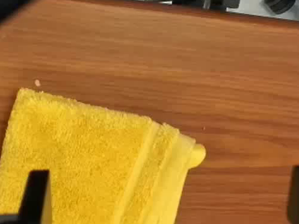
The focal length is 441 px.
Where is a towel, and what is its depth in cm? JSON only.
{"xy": [83, 170], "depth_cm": 40.4}
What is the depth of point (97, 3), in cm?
38.4
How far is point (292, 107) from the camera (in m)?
0.450
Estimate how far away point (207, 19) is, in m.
0.407
